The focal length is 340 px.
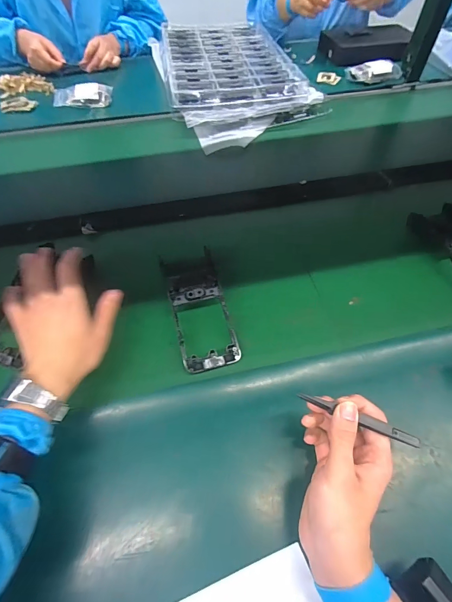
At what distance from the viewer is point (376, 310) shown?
0.468 m

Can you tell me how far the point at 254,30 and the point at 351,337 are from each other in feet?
3.292

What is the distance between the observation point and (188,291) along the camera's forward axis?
17.79 inches

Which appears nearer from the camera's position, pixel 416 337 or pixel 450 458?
pixel 450 458

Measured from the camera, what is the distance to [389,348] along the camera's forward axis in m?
0.431

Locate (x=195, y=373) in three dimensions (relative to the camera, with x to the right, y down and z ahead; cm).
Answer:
(-3.8, 9.1, 42.0)

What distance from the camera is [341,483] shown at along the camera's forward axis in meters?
0.266

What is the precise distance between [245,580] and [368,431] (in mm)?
180

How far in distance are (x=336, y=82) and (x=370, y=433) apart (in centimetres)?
89.4

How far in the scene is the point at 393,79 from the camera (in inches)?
33.05

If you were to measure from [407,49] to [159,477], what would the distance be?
105.1 cm

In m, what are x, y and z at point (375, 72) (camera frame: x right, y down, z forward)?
(0.370, -0.568, 0.836)

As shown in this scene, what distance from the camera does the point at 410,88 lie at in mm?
857

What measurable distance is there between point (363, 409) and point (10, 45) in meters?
1.177

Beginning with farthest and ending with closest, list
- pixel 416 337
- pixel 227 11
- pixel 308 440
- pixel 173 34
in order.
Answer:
pixel 227 11
pixel 173 34
pixel 416 337
pixel 308 440

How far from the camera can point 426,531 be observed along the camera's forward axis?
1.085 ft

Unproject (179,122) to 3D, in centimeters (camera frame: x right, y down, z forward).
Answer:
(-10.3, -39.3, 74.1)

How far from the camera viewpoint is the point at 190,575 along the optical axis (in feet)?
1.073

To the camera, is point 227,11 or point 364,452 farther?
point 227,11

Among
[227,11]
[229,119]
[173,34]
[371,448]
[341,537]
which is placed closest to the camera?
[341,537]

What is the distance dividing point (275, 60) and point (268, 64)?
0.080 ft

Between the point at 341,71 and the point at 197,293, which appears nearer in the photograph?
the point at 197,293

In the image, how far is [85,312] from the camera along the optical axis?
37.5 cm
